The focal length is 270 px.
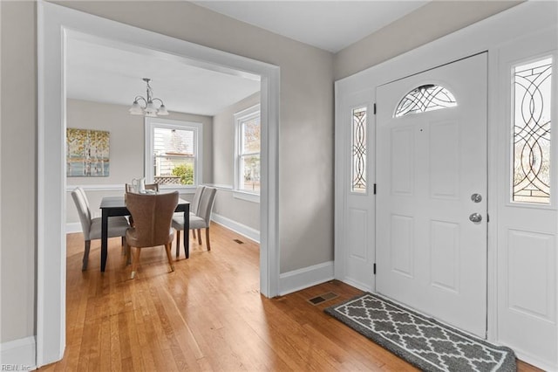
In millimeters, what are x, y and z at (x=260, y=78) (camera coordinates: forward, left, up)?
(2562, 178, 1021)

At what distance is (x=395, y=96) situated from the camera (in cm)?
243

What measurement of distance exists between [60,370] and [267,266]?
158cm

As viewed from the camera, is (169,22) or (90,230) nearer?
(169,22)

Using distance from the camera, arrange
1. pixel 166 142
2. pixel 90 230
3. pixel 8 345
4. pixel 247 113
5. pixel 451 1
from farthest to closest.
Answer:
pixel 166 142 → pixel 247 113 → pixel 90 230 → pixel 451 1 → pixel 8 345

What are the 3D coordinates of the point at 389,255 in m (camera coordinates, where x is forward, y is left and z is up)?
(2.54, -1.03, -0.65)

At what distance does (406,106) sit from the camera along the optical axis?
2.38 m

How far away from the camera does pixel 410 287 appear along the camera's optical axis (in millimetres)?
2363

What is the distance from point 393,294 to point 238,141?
3.90 meters

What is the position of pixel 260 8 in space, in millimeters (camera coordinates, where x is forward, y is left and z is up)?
(2221, 154, 1458)

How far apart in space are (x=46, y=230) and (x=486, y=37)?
10.2 feet

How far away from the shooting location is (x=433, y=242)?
2201 millimetres

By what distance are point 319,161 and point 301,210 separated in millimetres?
577

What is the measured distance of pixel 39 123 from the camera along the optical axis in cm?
162

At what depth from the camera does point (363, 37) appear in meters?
2.67

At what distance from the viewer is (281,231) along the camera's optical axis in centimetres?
268

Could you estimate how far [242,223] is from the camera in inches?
200

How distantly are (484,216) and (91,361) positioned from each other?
2763mm

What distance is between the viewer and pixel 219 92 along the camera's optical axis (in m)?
4.55

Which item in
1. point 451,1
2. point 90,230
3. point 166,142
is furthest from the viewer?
point 166,142

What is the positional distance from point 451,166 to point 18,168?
2.89 m

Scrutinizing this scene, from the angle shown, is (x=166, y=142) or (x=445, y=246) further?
(x=166, y=142)

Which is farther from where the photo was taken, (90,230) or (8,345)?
(90,230)
